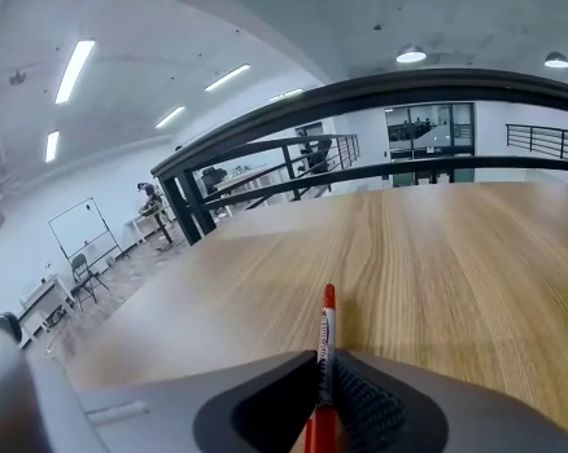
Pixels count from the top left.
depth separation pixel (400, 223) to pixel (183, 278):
6.7 centimeters.
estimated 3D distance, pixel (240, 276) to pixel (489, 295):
26.5 centimeters.
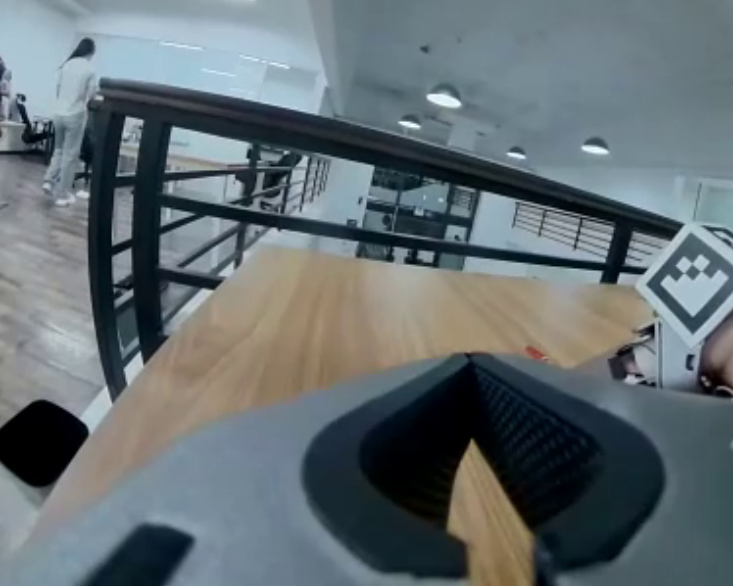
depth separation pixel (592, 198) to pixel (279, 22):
264.0 centimeters.
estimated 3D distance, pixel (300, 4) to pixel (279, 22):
59.5 centimeters.
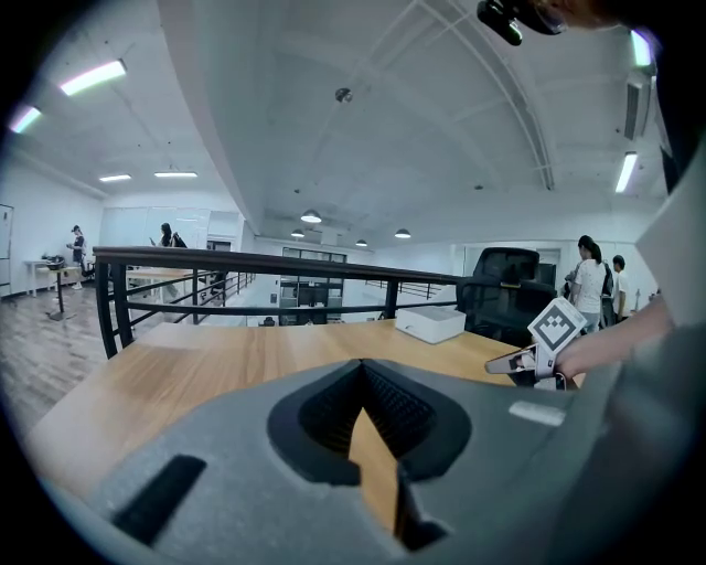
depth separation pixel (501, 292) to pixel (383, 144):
202.6 centimeters.
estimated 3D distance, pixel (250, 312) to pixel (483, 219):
538.4 centimeters.
